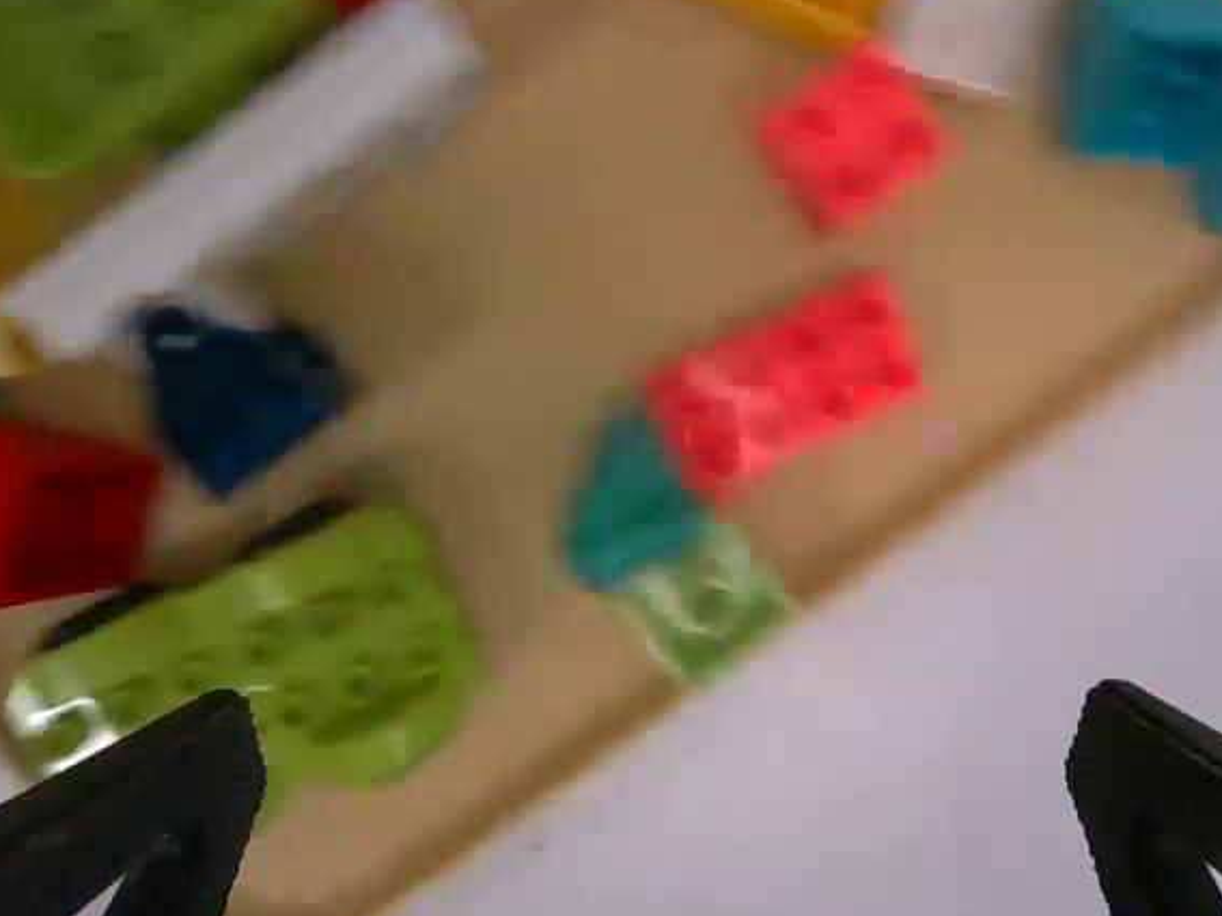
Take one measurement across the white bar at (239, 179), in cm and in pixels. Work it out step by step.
True span ≈ 2.1 cm
Edges: (209, 131), (270, 227)
Span in the image = sqrt((270 - 209)^2 + (227 - 131)^2) = 114 px
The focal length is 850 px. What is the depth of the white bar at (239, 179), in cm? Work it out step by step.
Depth = focal length * true span / span in the image = 850 * 2.1 / 114 = 15.7 cm
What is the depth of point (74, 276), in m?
0.16
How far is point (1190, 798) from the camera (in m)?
0.07
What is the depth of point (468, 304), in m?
0.20
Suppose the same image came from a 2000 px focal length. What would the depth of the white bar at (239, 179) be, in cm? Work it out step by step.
Depth = focal length * true span / span in the image = 2000 * 2.1 / 114 = 36.8 cm
